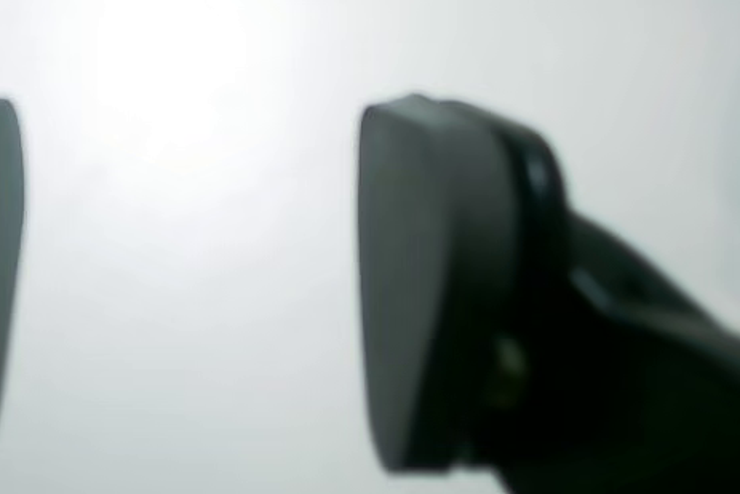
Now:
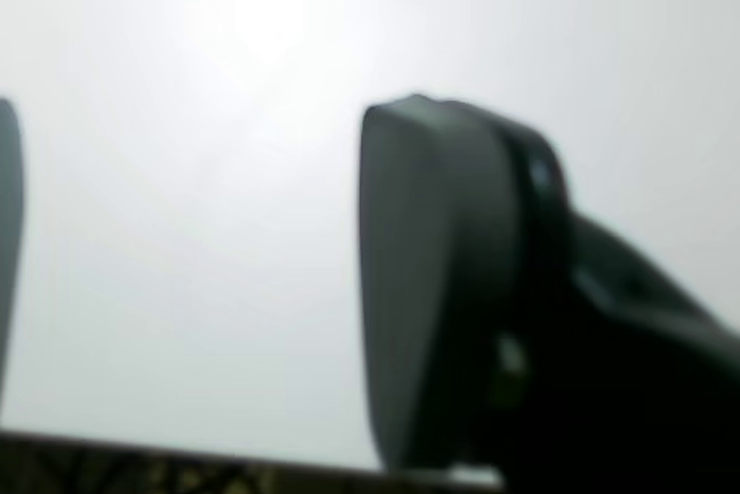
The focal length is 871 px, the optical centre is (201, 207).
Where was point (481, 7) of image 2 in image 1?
[278, 116]
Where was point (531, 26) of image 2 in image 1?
[324, 135]
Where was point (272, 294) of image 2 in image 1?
[72, 415]
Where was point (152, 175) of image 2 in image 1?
out of view
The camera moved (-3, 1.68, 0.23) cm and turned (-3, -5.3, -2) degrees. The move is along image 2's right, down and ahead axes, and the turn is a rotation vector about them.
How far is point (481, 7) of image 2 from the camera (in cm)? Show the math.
Same point in image 1: (278, 116)
Lens distortion: small
Corrected for the turn = (278, 116) rotated by (3, 5.3, 2) degrees = (365, 72)
Shift in x = 365 − 481 = -116 px
Pixels from centre = 365 − 201 = 164 px
Depth = (focal length × move right − pixels from centre × move ahead) / shift = (871 × (-3) − 164 × 0.23) / (-116) = (-2613 − 37.72) / (-116) = -2650.72 / (-116) = 22.9 cm
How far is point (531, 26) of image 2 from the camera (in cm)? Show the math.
Same point in image 1: (324, 135)
Lens distortion: small
Corrected for the turn = (324, 135) rotated by (3, 5.3, 2) degrees = (412, 93)
Shift in x = 412 − 531 = -119 px
Pixels from centre = 412 − 201 = 211 px
Depth = (focal length × move right − pixels from centre × move ahead) / shift = (871 × (-3) − 211 × 0.23) / (-119) = (-2613 − 48.53) / (-119) = -2661.53 / (-119) = 22.4 cm
